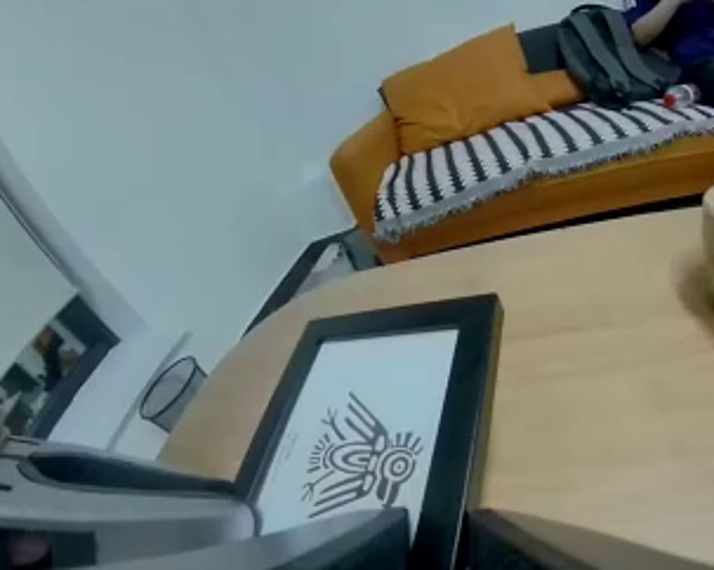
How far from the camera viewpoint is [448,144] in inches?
45.33

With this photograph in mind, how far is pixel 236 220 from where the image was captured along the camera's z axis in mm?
1557

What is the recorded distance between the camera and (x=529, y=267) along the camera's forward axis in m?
0.33

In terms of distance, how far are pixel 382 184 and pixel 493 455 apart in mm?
970

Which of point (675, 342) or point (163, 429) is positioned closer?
point (675, 342)

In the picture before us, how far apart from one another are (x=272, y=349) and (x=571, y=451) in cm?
37.1

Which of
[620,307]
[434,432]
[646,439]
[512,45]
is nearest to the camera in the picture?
[434,432]

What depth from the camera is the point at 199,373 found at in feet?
3.55

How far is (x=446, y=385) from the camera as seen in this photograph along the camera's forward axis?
12.9cm

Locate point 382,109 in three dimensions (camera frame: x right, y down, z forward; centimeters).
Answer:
(9.0, -75.7, 149.4)

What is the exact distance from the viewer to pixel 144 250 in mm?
1184

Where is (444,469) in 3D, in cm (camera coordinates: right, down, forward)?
(2.9, 6.4, 11.0)

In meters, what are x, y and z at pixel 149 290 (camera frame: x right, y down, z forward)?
(-0.698, 0.004, 1.168)

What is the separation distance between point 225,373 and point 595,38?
141.1 centimetres

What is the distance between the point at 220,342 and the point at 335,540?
4.581ft

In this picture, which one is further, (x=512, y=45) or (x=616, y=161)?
(x=512, y=45)

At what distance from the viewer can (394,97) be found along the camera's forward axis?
129.7 centimetres

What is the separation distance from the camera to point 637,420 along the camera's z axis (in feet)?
0.53

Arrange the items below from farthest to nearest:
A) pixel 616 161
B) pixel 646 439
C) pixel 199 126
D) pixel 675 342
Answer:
pixel 199 126, pixel 616 161, pixel 675 342, pixel 646 439

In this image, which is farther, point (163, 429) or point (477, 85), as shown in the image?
point (477, 85)

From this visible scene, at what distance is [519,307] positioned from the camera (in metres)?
0.30

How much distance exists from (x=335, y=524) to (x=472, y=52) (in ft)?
4.65

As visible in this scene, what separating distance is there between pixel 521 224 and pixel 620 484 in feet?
2.95
